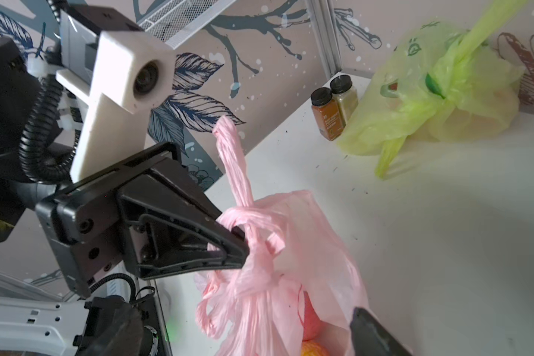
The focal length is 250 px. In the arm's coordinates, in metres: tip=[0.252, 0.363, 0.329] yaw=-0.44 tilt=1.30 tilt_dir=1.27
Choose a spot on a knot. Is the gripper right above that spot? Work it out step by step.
Knot: at (245, 223)
Spot straight below the gripper: below the image
Offset right in the image ≈ -0.005 m
Offset up in the image ≈ 0.052 m
Image right, in the arm's axes = (cos(yaw), sin(yaw)) = (cos(-0.44), sin(-0.44)) = (0.905, -0.426)
Image up, in the arm's axes = (-sin(yaw), cos(yaw)) = (0.426, 0.905)
Move = offset right × image right + offset up × image up = -0.005 × (0.905, -0.426) + 0.052 × (0.426, 0.905) = (0.018, 0.049) m
New position = tip + move = (0.252, 0.363) + (0.018, 0.049) = (0.270, 0.412) m
Length of the move = √(0.018² + 0.049²) = 0.052 m
Lined up (within 0.02 m)? 0.052 ≥ 0.02, so no
